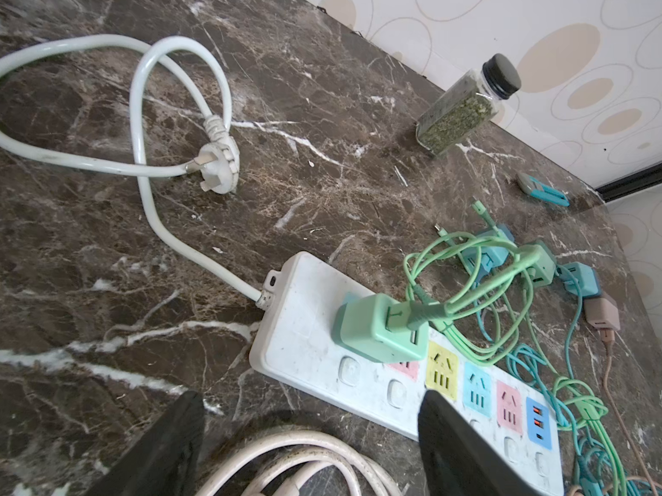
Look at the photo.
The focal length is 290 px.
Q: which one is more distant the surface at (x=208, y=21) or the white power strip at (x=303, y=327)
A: surface at (x=208, y=21)
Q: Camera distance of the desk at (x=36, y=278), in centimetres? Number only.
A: 14.3
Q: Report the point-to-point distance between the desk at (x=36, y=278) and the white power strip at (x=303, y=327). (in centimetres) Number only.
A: 15.0
